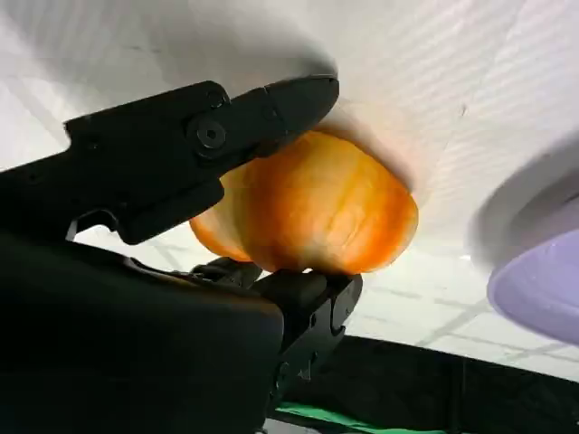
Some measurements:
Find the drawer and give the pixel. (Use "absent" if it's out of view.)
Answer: absent
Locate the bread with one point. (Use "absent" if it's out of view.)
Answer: (312,208)
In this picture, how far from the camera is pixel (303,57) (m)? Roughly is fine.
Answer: 0.11 m
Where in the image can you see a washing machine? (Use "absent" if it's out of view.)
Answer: absent
